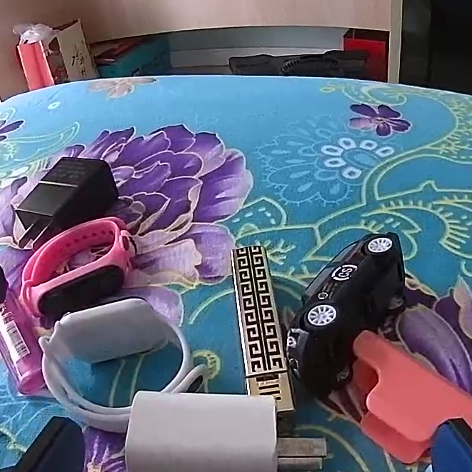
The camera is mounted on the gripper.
Moving the black toy car horizontally to reach the white charger: right or left? Answer: left
With the camera as the reference point, is the white charger closer or farther than the black-and-gold patterned lighter? Answer: closer
As the frame is displayed, does the white charger sit down or up from the white watch? Answer: down
The black toy car: which way does the white watch have to move to get there, right or left? Answer: right
